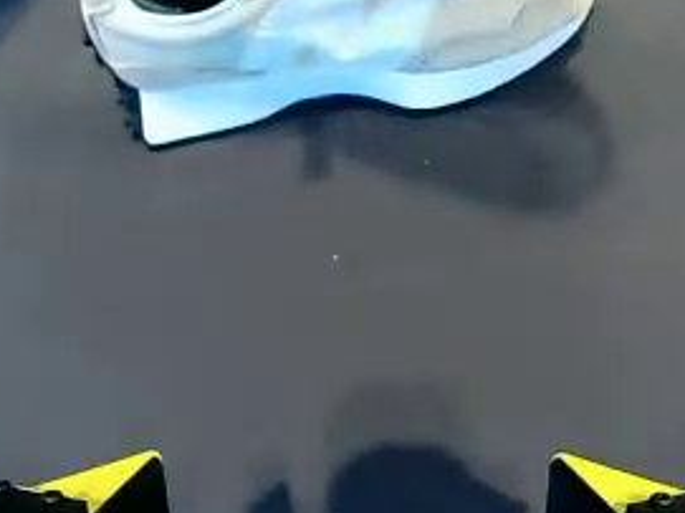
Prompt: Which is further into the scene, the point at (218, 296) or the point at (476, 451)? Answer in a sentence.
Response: Of the pair the point at (218, 296) and the point at (476, 451), the one farther out is the point at (218, 296).

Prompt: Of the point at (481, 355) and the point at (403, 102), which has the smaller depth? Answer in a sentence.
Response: In the comparison between the point at (481, 355) and the point at (403, 102), the closer to the camera is the point at (481, 355).

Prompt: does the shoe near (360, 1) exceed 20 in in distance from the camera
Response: No

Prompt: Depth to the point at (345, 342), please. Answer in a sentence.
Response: From the lens, the point at (345, 342) is about 9.8 in away.

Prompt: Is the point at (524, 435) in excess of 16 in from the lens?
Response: No

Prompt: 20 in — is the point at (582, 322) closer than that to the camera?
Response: Yes

